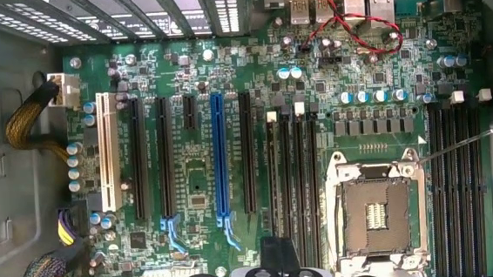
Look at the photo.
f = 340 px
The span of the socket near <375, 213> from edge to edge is 50 mm.
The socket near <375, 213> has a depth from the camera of 260 mm.
